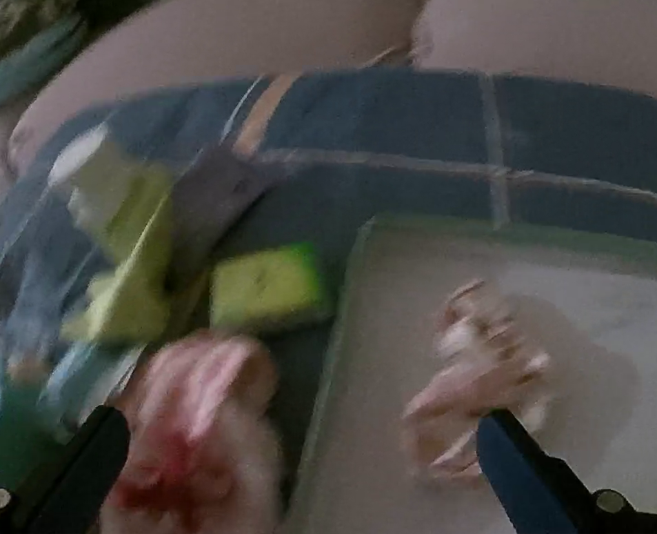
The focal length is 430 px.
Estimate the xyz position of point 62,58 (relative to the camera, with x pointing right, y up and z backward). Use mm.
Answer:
(-622, 510, -775)

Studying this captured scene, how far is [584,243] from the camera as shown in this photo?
216 mm

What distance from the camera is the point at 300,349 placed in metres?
0.234

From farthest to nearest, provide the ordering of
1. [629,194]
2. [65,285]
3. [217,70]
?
[217,70], [65,285], [629,194]

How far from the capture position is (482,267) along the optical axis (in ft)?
0.778

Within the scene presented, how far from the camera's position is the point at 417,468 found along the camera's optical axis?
6.70 inches

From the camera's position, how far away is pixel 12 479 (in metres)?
0.152

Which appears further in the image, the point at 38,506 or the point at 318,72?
the point at 318,72

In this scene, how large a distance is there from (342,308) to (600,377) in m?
0.144

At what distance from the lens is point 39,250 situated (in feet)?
1.094

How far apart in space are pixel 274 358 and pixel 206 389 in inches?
2.01

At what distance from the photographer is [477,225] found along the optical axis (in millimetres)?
232

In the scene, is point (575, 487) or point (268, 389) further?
point (268, 389)

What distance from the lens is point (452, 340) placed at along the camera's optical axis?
0.191 m

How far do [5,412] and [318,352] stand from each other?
17.5cm

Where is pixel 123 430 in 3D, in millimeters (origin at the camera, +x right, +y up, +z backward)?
(-53, -42, -95)

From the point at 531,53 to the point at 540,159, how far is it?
8.29 inches

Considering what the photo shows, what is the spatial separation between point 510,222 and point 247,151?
21.8 cm

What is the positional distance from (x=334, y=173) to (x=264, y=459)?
205 millimetres

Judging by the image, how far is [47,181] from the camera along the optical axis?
398mm

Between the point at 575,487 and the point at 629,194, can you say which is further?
the point at 629,194

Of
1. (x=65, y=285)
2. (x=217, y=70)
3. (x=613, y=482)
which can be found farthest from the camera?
(x=217, y=70)

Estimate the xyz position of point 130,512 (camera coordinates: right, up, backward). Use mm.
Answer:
(-92, -115, -159)
